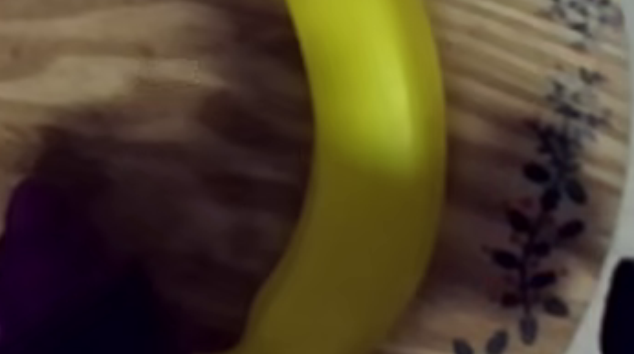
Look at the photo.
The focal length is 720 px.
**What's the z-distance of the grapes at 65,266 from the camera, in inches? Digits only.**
6.5

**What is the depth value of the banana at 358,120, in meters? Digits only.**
0.153

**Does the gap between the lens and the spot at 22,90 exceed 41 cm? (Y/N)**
N

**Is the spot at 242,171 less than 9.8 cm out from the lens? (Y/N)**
N

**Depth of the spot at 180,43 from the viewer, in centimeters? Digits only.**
18.5

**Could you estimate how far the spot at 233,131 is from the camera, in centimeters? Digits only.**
19.0

